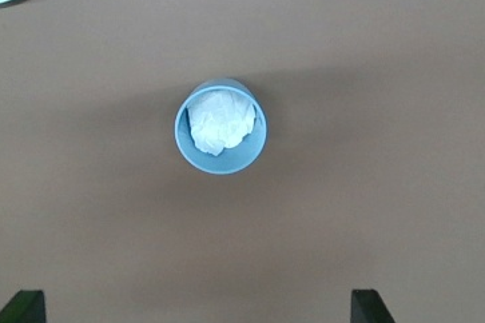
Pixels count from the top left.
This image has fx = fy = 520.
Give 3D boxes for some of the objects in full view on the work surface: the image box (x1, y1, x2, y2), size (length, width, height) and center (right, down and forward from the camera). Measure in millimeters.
- blue cup: [175, 79, 267, 175]; [80, 79, 84]; [-20, -40, 502] mm

